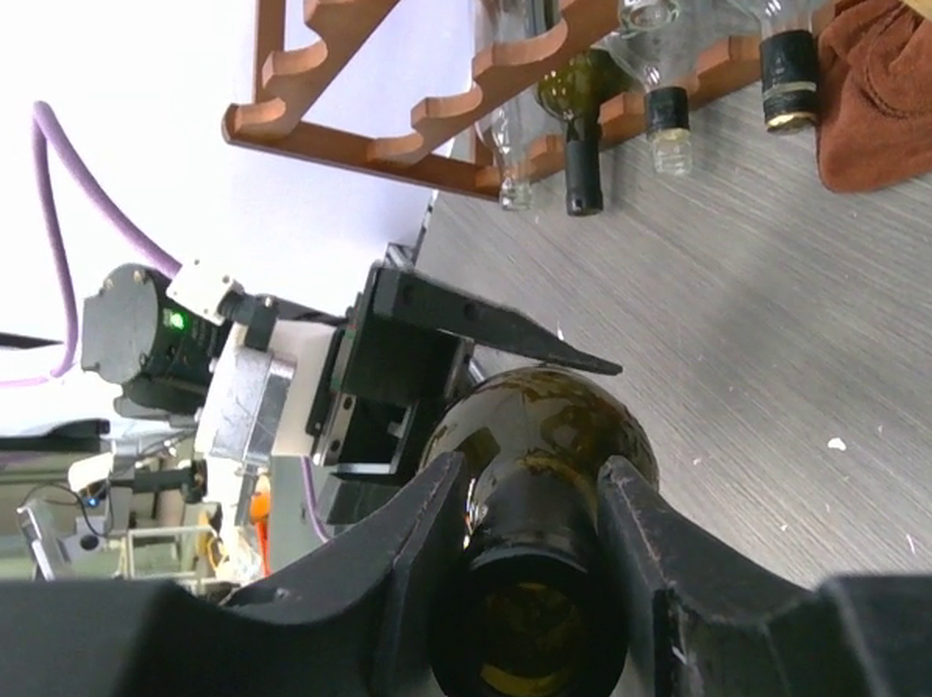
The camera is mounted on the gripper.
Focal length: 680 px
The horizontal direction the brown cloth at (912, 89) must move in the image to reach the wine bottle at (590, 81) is left.
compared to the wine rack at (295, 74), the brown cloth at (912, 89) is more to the right in this shot.
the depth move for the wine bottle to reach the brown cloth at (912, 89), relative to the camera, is closer
